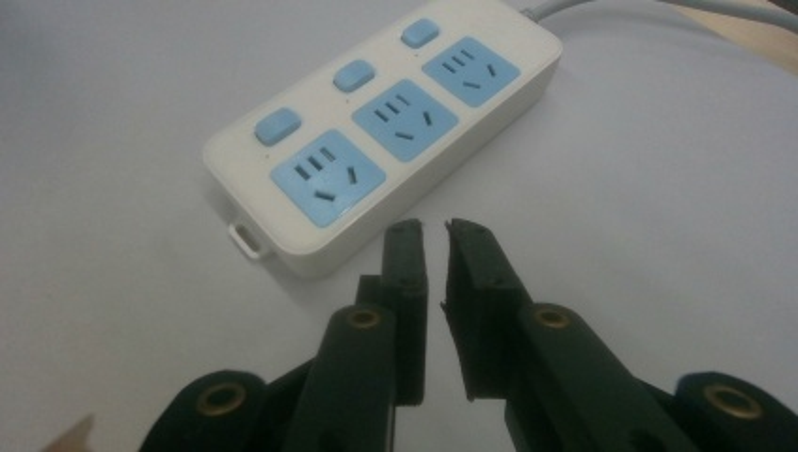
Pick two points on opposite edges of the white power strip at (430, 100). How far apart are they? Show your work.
Actual size ≈ 17.7 cm
Edges: (230, 230), (542, 29)
Size in the image = sqrt((542 - 230)^2 + (230 - 29)^2) = 371 px
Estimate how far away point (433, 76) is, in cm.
18.6
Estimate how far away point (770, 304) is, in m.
0.175
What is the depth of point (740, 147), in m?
0.211
